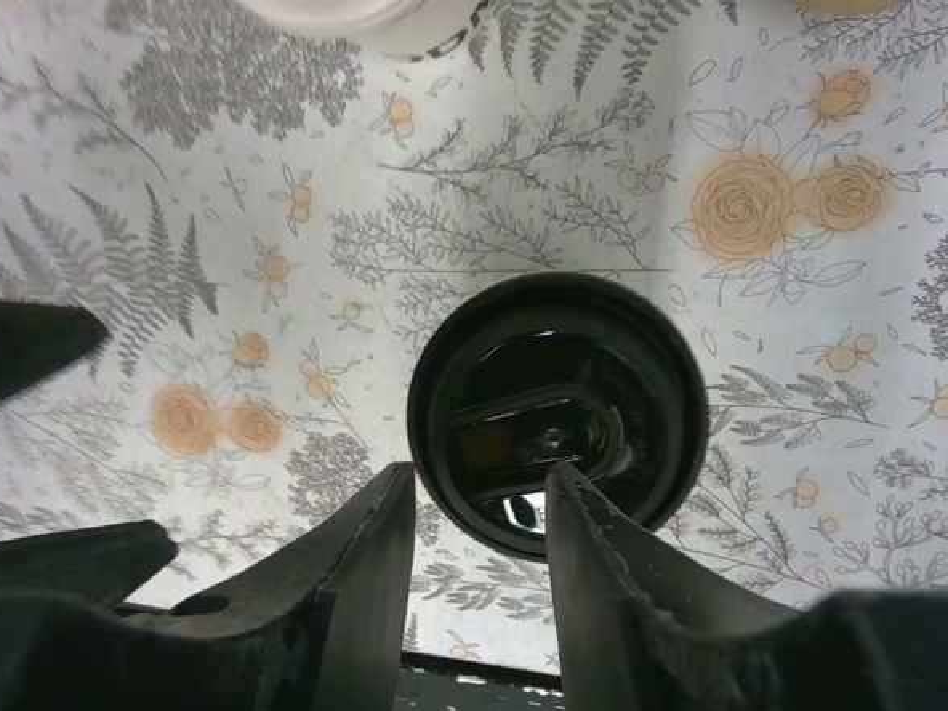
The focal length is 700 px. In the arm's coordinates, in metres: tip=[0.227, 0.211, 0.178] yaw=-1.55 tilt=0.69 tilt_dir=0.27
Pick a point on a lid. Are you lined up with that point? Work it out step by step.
Lid: at (558, 380)
Going straight down, the gripper lands at: (514, 423)
Error right in the image ≈ 0.012 m
Error up in the image ≈ 0.013 m
Image right, in the arm's axes = (cos(yaw), sin(yaw)) = (cos(-1.55), sin(-1.55)) = (0.021, -1.000)
Image up, in the arm's axes = (-sin(yaw), cos(yaw)) = (1.000, 0.021)
Move = error right × image right + error up × image up = 0.012 × (0.021, -1.000) + 0.013 × (1.000, 0.021) = (0.013, -0.012) m
New position = tip + move = (0.227, 0.211) + (0.013, -0.012) = (0.240, 0.199) m
Length of the move = √(0.013² + (-0.012)²) = 0.018 m
Lined up (within 0.02 m)? 0.018 < 0.02, so yes
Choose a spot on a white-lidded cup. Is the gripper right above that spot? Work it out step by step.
White-lidded cup: at (431, 39)
Going straight down, the gripper lands at: (514, 423)
Error right in the image ≈ -0.044 m
Error up in the image ≈ 0.125 m
Image right, in the arm's axes = (cos(yaw), sin(yaw)) = (cos(-1.55), sin(-1.55)) = (0.021, -1.000)
Image up, in the arm's axes = (-sin(yaw), cos(yaw)) = (1.000, 0.021)
Move = error right × image right + error up × image up = -0.044 × (0.021, -1.000) + 0.125 × (1.000, 0.021) = (0.124, 0.047) m
New position = tip + move = (0.227, 0.211) + (0.124, 0.047) = (0.351, 0.258) m
Length of the move = √(0.124² + 0.047²) = 0.133 m
Lined up (within 0.02 m)? 0.133 ≥ 0.02, so no
